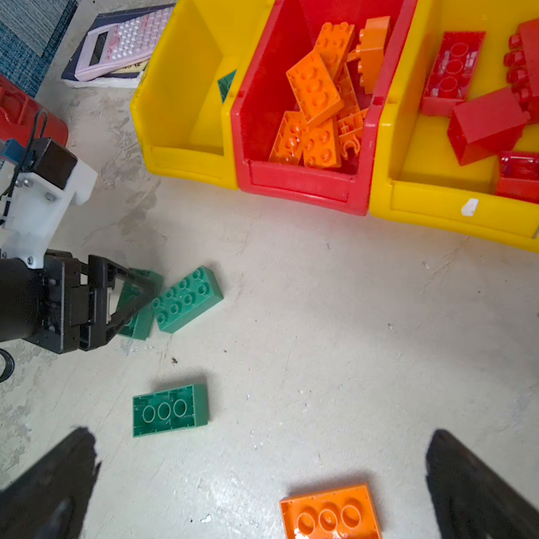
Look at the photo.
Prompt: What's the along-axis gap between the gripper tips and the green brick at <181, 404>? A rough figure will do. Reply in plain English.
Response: The gripper's remaining advance to be level with the green brick at <181, 404> is 15 cm.

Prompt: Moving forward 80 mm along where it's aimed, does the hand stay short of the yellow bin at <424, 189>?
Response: Yes

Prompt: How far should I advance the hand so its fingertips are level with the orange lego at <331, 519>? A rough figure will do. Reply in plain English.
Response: The approach depth from the fingertips to the orange lego at <331, 519> is about 7 cm.

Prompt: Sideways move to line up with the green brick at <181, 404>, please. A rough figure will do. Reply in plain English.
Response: Measured sideways from the fingers, the position of the green brick at <181, 404> is 7 cm left.

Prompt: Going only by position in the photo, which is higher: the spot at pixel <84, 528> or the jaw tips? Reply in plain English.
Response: The jaw tips are higher in the photo.

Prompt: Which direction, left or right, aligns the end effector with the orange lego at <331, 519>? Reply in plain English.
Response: Measured against the claw, the orange lego at <331, 519> lies right.

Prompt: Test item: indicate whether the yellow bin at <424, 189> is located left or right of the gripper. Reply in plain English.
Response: The side of the gripper that the yellow bin at <424, 189> is on is the right.

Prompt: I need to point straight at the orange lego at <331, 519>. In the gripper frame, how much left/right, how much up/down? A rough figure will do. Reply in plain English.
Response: To center the orange lego at <331, 519> on the tool axis, the gripper moves 5 cm right and 17 cm down.

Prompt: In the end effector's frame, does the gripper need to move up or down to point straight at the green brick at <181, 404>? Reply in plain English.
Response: To aim directly at the green brick at <181, 404>, the end effector must shift, in its own frame, down.

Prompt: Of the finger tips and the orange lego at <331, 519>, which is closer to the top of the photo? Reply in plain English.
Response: The finger tips are nearer the top of the photo than the orange lego at <331, 519>.

